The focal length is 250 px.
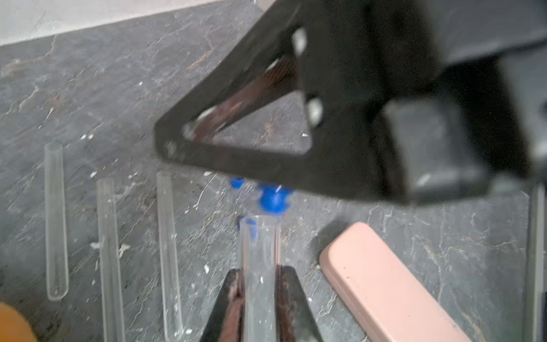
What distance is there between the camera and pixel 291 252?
0.280m

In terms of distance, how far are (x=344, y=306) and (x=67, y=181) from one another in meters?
0.311

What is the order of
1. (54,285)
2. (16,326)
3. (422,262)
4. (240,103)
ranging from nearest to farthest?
(240,103) → (16,326) → (54,285) → (422,262)

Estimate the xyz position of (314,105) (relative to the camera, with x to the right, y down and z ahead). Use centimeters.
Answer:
(1.2, -1.9, 7.3)

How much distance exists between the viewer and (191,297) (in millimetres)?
232

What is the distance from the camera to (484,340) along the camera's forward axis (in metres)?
0.290

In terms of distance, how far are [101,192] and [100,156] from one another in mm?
46

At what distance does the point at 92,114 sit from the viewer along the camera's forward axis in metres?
0.301

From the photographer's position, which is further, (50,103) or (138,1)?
(138,1)

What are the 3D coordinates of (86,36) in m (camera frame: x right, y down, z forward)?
(-0.311, -0.209, 0.374)

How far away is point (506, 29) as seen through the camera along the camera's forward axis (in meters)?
0.043

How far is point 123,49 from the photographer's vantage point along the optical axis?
1.244 ft

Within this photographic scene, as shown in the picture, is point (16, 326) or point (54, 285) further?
point (54, 285)

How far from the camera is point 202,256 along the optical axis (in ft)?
0.831

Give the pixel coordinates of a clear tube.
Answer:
[259, 240]

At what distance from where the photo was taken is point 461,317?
0.297 meters

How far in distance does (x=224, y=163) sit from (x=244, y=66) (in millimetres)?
34

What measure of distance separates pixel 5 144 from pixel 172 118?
297mm
